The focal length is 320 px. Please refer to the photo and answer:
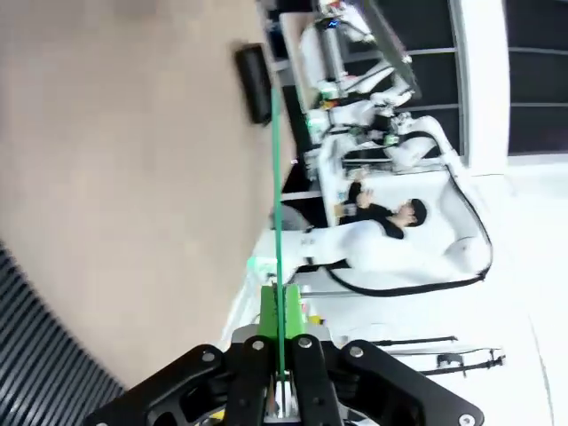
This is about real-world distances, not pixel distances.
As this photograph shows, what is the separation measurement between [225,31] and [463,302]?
3.210 m

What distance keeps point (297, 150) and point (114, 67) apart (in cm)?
167.5

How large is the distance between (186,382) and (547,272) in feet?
12.755

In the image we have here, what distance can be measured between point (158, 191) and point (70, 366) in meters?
0.236

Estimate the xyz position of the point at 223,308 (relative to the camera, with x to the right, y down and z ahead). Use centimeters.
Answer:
(-10.0, 15.0, 51.1)

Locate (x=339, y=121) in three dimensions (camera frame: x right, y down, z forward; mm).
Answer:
(342, -592, 1895)

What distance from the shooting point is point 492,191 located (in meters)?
4.014

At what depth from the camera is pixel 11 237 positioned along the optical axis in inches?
7.30

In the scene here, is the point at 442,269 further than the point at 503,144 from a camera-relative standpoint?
No

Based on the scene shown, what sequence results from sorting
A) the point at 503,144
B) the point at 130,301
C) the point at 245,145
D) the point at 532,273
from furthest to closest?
the point at 503,144 > the point at 532,273 > the point at 245,145 > the point at 130,301

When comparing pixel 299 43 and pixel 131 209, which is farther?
pixel 299 43

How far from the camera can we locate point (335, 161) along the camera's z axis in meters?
2.341

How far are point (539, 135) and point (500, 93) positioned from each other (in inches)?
46.07

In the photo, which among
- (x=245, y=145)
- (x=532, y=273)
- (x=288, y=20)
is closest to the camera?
(x=245, y=145)

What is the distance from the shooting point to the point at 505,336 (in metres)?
2.325

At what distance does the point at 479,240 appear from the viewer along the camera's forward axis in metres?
0.810

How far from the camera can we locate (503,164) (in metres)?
4.261

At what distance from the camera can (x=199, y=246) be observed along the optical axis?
1.509ft

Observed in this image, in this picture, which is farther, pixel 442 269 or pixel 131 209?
pixel 442 269

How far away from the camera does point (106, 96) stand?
294mm

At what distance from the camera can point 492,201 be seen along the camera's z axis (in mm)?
3840

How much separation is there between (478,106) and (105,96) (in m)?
4.947

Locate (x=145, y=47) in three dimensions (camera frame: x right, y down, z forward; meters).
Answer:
(-0.180, -0.221, 0.350)
